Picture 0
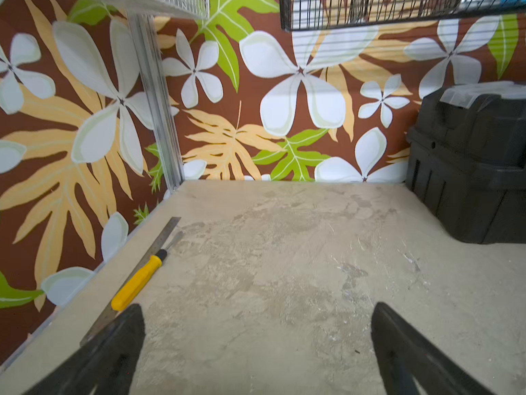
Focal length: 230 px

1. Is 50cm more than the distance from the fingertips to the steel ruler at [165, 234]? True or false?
True.
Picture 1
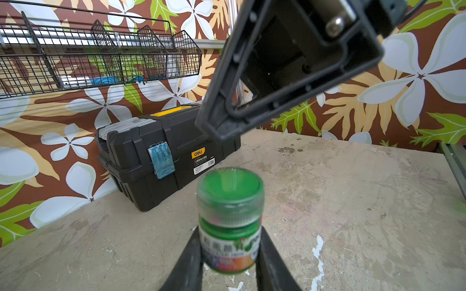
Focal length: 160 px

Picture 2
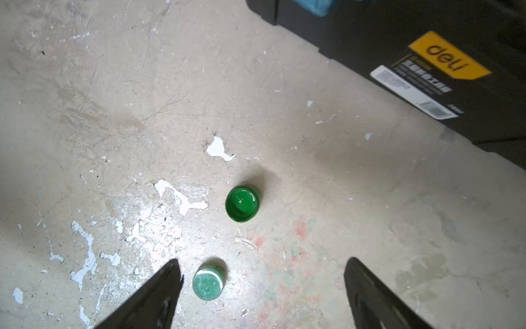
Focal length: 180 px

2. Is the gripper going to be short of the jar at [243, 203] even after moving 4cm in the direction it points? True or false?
True.
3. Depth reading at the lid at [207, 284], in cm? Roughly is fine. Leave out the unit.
19
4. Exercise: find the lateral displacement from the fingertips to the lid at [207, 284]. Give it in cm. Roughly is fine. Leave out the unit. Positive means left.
6
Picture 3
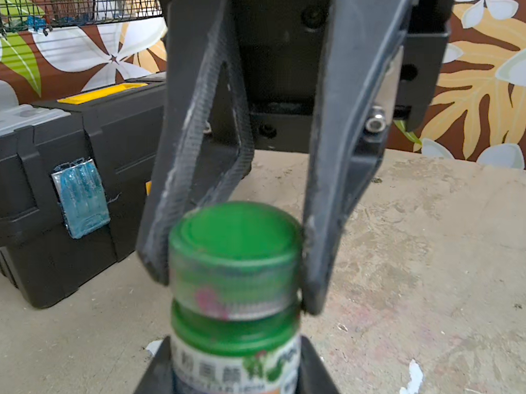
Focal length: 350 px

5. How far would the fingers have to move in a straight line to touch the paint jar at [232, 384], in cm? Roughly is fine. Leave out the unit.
3
